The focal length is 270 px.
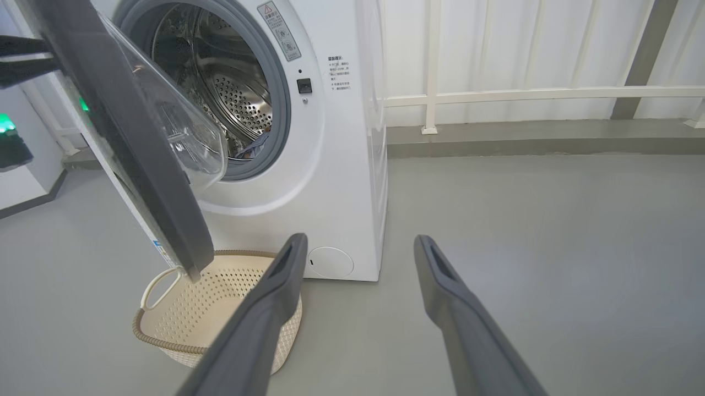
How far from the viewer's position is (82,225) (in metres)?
0.99

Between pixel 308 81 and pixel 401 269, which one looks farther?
pixel 401 269

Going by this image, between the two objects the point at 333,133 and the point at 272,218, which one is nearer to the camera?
the point at 333,133

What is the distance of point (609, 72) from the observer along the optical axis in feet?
3.43

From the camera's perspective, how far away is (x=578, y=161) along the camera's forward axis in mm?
1033

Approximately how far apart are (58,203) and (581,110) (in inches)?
95.23

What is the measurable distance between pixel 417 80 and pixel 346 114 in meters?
0.86

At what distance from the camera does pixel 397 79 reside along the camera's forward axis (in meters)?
1.15

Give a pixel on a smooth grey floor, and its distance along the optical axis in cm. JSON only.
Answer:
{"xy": [551, 248], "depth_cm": 66.3}

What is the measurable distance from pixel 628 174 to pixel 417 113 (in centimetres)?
80.2

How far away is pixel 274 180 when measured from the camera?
1.712 ft

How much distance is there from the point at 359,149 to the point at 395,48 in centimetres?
84.9

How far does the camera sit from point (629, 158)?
100.1 cm

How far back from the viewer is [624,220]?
0.71m

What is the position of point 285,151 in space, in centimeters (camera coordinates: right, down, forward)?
(-11.8, -8.1, 48.5)

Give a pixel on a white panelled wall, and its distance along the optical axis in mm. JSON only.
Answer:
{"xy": [523, 44], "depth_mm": 1030}

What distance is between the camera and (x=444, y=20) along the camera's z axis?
102.6 cm

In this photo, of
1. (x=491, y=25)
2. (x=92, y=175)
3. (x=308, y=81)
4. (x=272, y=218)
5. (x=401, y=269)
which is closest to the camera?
(x=308, y=81)

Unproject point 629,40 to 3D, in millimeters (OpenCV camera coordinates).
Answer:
(1075, -605, 981)
